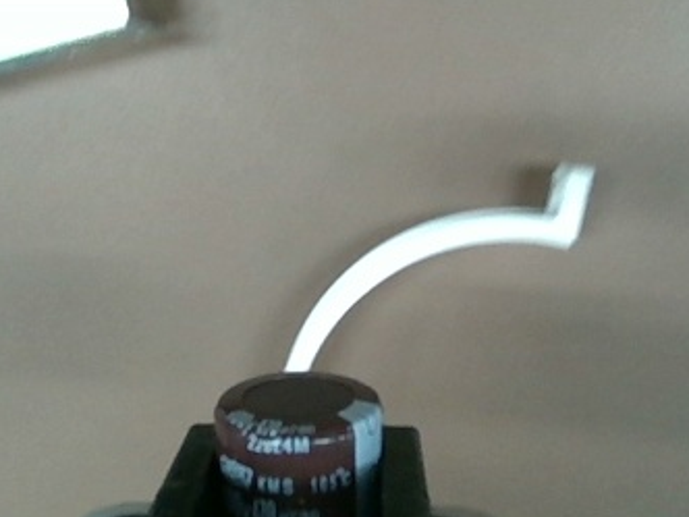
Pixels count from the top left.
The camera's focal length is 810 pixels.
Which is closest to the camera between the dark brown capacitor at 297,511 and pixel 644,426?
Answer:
The dark brown capacitor at 297,511.
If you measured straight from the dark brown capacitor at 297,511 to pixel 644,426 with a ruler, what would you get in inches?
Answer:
8.3 in.
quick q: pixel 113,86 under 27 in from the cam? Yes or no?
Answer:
Yes.
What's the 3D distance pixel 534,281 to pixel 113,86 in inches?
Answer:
6.7 in.
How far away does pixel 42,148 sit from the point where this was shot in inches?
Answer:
11.6 in.
